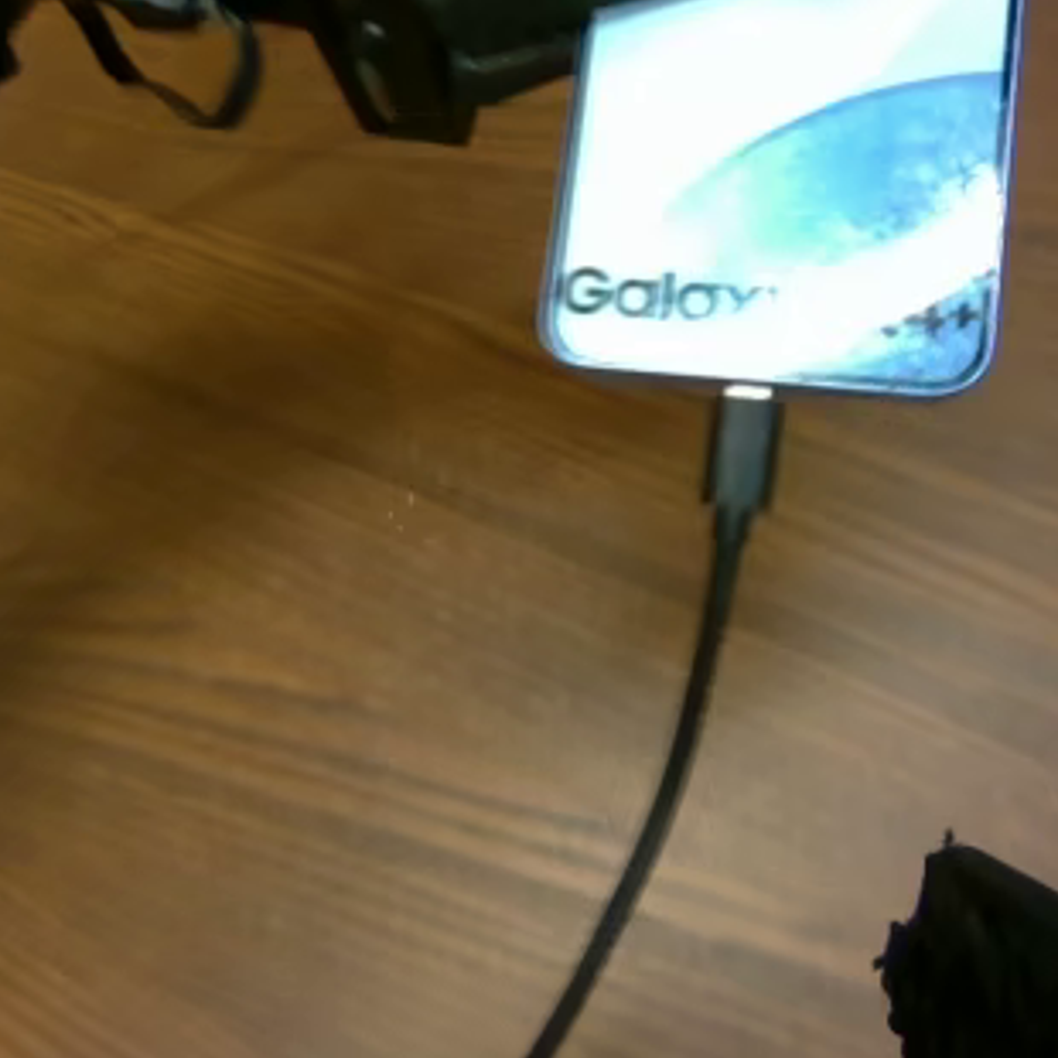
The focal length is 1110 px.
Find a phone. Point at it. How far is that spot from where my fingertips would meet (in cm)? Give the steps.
Where the fingertips would meet: pixel (377, 900), depth ≈ 9.5 cm
Phone: pixel (786, 162), depth ≈ 18.8 cm
Ahead = object depth − fingertip depth = 18.8 − 9.5 = 9.3 cm
Right of the fingertips ≈ 6.9 cm
Down from the fingertips ≈ -9.1 cm
Distance = √(ahead² + right² + down²) = √(9.3² + 6.9² + (-9.1)²) = 14.7 cm
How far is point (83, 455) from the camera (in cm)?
48.1
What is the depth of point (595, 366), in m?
0.192
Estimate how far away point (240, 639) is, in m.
0.432
